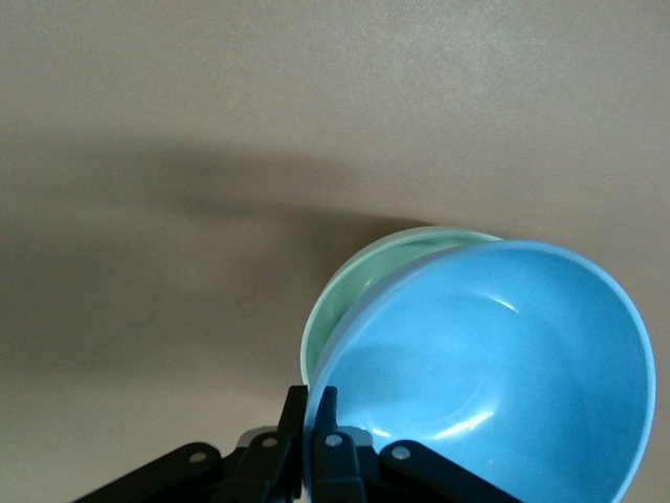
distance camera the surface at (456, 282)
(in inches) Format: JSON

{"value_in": 6.5}

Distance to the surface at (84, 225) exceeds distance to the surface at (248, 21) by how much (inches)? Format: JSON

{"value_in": 1.3}

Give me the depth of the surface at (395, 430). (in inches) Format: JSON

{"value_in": 7.0}

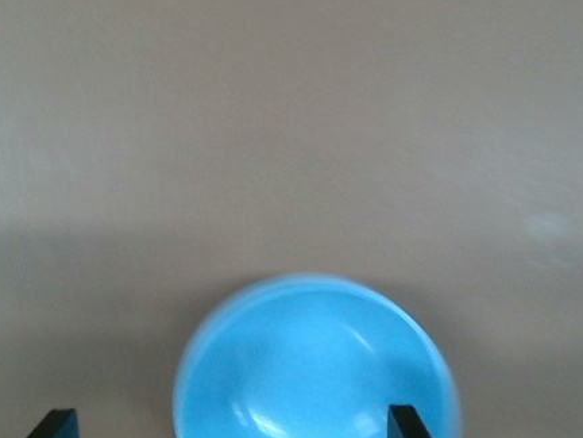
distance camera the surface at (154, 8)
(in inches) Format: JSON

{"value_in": 11.8}

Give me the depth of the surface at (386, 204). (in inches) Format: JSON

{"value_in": 11.9}

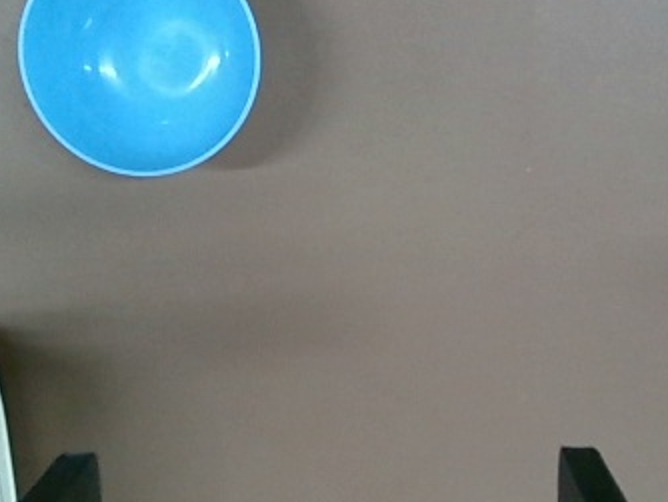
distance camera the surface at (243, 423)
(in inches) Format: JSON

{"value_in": 21.4}

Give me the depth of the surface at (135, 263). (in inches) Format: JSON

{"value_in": 20.4}

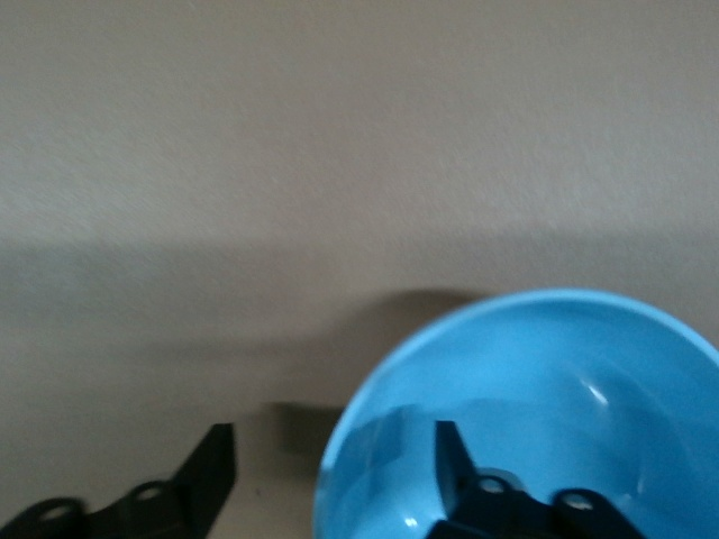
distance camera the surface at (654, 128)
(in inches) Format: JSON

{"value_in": 6.6}

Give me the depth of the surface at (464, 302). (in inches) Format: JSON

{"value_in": 6.8}

